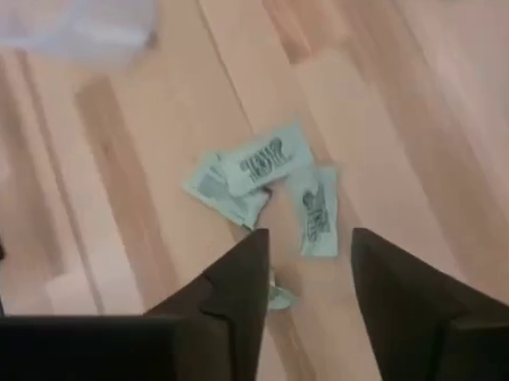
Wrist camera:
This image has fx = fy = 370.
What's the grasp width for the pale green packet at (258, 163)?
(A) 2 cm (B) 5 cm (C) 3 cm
(C)
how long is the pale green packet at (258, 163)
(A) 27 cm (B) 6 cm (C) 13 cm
(B)
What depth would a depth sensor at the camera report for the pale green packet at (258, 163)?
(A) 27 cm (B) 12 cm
(A)
